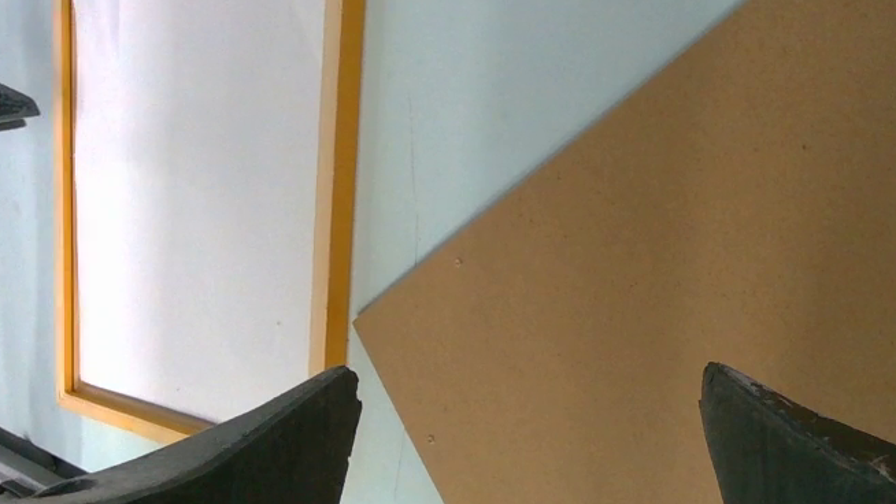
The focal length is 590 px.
Q1. How far are the tips of the gripper jaws from the plain brown rectangular backing board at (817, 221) (centimeters)? Answer in a sentence.
A1. That's about 18.3 cm.

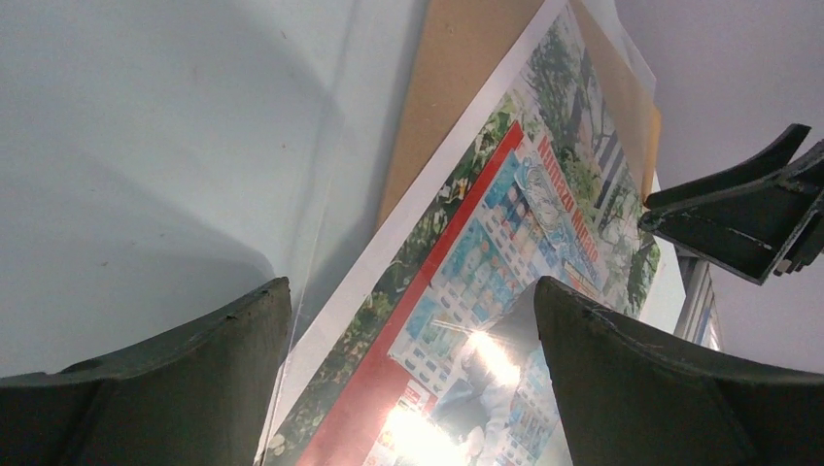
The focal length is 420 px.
Q2. How far are the tips of the gripper jaws from the plain brown backing board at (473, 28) (centimeters)? Answer in a sentence.
A2. That's about 14.3 cm.

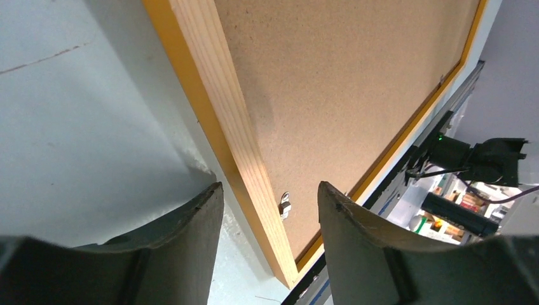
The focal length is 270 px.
Q3. How far are the tips of the gripper jaws from the plain brown rectangular backing board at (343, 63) (centimeters)? Answer in a sentence.
A3. That's about 10.1 cm.

